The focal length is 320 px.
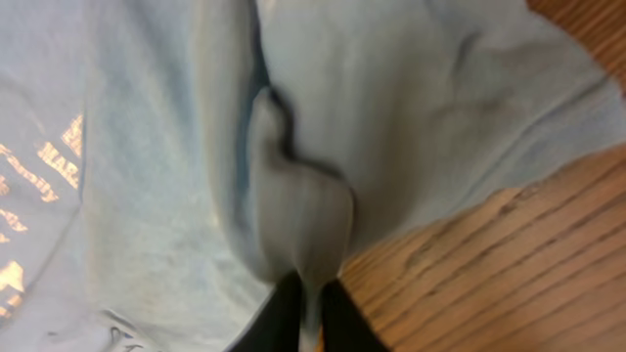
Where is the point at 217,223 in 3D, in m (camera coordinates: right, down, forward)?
(-0.043, 0.023, 0.147)

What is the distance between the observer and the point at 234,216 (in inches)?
5.63

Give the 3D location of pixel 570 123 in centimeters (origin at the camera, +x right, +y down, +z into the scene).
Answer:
(8.9, -1.7, 10.7)

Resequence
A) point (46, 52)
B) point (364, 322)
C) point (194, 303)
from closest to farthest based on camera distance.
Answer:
point (364, 322) < point (46, 52) < point (194, 303)

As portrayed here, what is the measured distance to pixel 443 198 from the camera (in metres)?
0.127

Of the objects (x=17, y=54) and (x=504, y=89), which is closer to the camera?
(x=504, y=89)

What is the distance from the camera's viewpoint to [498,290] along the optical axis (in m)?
0.140

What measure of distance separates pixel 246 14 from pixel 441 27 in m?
0.067

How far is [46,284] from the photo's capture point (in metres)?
0.198

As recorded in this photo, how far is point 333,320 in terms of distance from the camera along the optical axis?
6.6cm

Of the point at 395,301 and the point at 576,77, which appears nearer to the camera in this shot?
the point at 576,77

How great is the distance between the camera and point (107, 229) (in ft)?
0.536

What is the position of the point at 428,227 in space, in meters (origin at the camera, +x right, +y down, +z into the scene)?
(0.051, 0.022, 0.135)

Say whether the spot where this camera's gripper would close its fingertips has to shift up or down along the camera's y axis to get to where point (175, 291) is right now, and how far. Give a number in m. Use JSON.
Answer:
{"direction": "down", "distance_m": 0.028}

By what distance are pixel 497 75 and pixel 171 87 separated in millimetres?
122

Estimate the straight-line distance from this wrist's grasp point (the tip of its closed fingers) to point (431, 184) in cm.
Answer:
6.4

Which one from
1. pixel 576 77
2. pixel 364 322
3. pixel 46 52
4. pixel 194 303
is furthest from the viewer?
pixel 194 303

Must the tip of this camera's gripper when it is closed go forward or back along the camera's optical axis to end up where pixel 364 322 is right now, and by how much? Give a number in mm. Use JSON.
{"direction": "back", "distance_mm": 32}

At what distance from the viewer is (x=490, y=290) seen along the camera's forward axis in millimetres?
141

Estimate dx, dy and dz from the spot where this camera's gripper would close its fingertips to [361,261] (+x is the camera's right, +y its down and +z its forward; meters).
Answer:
(0.024, 0.006, 0.054)

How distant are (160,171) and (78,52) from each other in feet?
0.194

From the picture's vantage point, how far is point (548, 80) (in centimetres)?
10.4

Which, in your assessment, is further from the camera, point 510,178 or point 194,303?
point 194,303

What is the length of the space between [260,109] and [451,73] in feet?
0.229

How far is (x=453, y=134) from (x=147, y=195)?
0.137 meters

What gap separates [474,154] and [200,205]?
117 millimetres

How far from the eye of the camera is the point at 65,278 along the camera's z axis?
191mm
